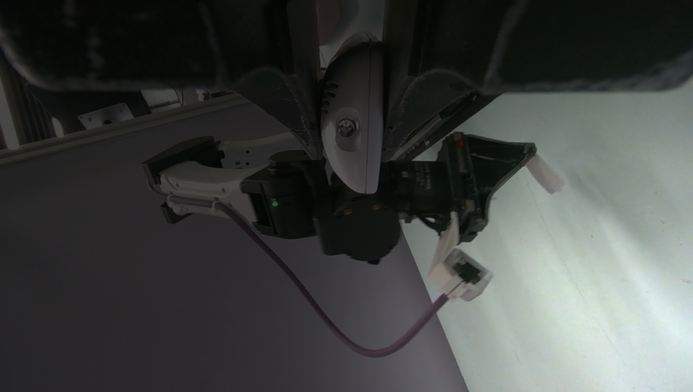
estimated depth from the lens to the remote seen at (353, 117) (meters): 0.100
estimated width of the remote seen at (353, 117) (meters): 0.018
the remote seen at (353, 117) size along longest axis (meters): 0.044
